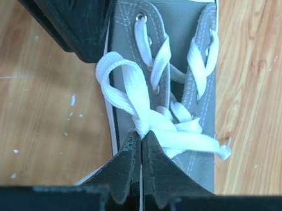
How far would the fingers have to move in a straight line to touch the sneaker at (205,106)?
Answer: approximately 5.5 centimeters
